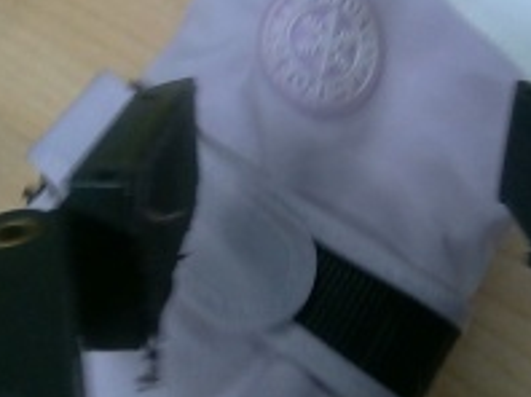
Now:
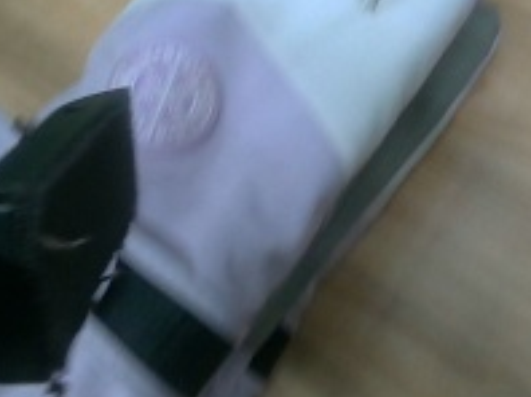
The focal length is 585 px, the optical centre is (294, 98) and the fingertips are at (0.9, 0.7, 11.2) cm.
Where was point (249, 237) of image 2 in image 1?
[447, 208]
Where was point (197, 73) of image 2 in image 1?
[358, 15]
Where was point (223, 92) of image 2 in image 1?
[385, 37]
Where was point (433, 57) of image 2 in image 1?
out of view
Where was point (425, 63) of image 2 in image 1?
out of view
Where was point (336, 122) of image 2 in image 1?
out of view
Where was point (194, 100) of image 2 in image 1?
[358, 48]
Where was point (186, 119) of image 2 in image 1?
[352, 70]
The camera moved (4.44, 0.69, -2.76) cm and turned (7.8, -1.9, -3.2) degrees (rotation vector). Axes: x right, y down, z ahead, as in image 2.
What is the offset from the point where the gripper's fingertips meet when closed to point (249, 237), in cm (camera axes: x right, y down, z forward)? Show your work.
In image 1: (447, 208)
Lens distortion: small
Without the rotation = (447, 208) rotated by (-7.8, 1.9, 3.2) degrees = (465, 304)
Shift in x = 465 - 249 = 216 px
Pixels from centre = 465 - 294 = 171 px
Depth = (focal length · move right - pixels from centre · move ahead) / shift = (585 · 4.44 - 171 · (-2.76)) / 216 = (2597.4 - (-471.96)) / 216 = 3069.36 / 216 = 14.2 cm
Right of the camera = (x - centre x) · depth / focal length = (249 - 294) · 14.2 / 585 = -1.1 cm
Down from the camera = (y - centre y) · depth / focal length = (237 - 98) · 14.2 / 585 = 3.4 cm
From the fingertips = (right, down, depth) - fingertips = (-1.1, 3.4, 14.2) - (0.9, 0.7, 11.2) = (-2.0, 2.7, 3.0) cm
If I closed now, would that point be between the fingertips? no
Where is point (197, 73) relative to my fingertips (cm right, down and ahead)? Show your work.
In image 1: (358, 15)
Lens distortion: small
Without the rotation = (358, 15) rotated by (-7.8, 1.9, 3.2) degrees = (379, 99)
Shift in x = 379 - 197 = 182 px
Pixels from centre = 379 - 294 = 85 px
Depth = (focal length · move right - pixels from centre · move ahead) / shift = (585 · 4.44 - 85 · (-2.76)) / 182 = (2597.4 - (-234.6)) / 182 = 2832 / 182 = 15.6 cm
Right of the camera = (x - centre x) · depth / focal length = (197 - 294) · 15.6 / 585 = -2.6 cm
Down from the camera = (y - centre y) · depth / focal length = (73 - 98) · 15.6 / 585 = -0.7 cm
From the fingertips = (right, down, depth) - fingertips = (-2.6, -0.7, 15.6) - (0.9, 0.7, 11.2) = (-3.5, -1.4, 4.4) cm
If I closed now, would that point be between the fingertips? no
